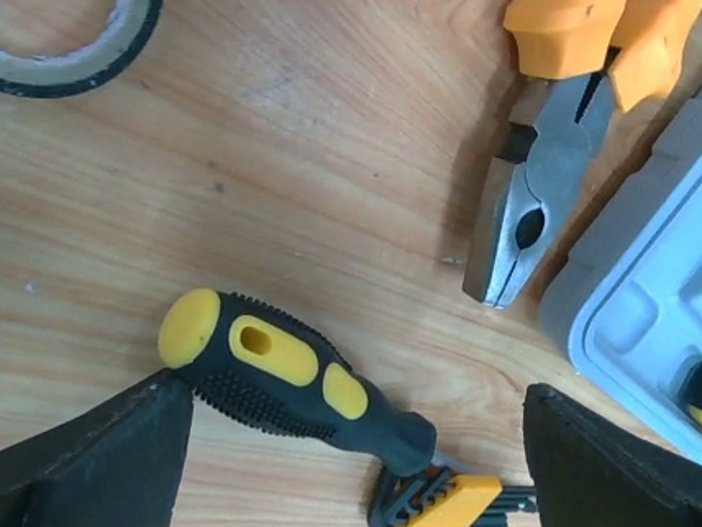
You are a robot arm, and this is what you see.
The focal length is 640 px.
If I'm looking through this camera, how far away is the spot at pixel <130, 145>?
12.9 cm.
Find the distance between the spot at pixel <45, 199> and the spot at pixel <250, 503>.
9.7 cm.
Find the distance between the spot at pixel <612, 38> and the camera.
15.4 cm.
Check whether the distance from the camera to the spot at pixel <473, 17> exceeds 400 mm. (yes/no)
No.
